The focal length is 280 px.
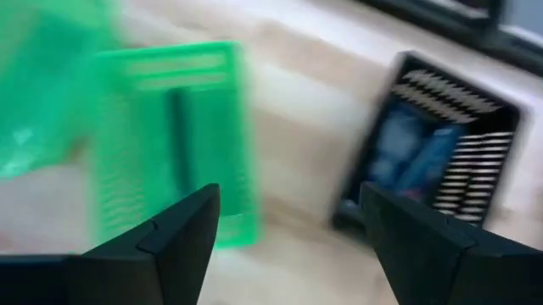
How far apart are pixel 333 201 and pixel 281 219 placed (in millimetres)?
50

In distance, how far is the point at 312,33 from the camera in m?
0.27

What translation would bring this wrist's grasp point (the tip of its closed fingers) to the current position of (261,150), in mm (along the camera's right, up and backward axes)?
(-18, 19, -147)

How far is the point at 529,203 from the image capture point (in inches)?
9.97

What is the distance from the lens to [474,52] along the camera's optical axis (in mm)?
269

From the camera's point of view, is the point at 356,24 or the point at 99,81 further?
the point at 356,24

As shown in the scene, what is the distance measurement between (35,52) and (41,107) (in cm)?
5.5

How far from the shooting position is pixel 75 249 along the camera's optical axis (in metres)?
0.24

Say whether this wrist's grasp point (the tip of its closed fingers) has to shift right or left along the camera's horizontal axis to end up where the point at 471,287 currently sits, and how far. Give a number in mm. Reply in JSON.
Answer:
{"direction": "right", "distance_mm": 31}

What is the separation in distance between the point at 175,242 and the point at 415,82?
0.778ft

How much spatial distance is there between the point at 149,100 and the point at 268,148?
11.9 centimetres

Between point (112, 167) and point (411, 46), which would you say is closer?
point (112, 167)

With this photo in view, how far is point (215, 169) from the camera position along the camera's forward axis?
0.25m

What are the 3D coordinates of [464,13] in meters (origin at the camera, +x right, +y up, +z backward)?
(0.187, 0.132, -0.261)

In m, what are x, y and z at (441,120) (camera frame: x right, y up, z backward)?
(0.157, 0.027, -0.251)

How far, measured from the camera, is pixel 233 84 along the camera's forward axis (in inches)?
9.78

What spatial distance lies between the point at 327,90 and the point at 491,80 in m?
0.16

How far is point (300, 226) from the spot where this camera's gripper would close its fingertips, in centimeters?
14.9

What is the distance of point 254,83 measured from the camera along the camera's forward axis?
264 millimetres

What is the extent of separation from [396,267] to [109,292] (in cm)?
7.6

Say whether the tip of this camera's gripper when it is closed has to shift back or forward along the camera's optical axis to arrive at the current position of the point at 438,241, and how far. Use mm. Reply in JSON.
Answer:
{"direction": "back", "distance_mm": 44}

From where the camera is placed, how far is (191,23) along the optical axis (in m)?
0.27

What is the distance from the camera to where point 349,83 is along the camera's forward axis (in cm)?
26.5

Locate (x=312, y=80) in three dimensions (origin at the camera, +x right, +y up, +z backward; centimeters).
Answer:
(4.1, 6.8, -26.6)
